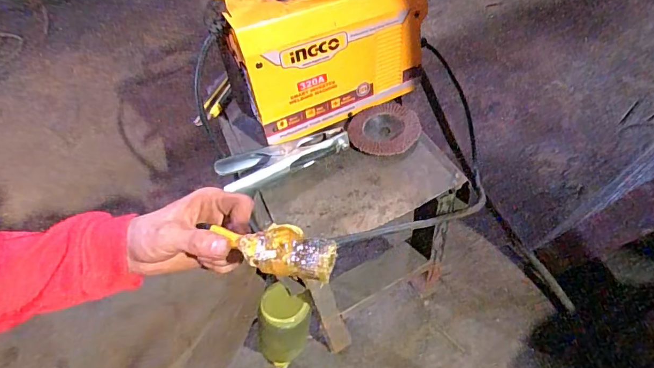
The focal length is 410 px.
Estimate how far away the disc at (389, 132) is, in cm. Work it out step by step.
Edge pixels: (347, 129), (422, 129)
Actual size ≈ 10.5 cm
Size in the image = 422 - 347 = 75 px
Distance = focal length × actual size / size in the image = 410 × 10.5 / 75 = 57.4 cm
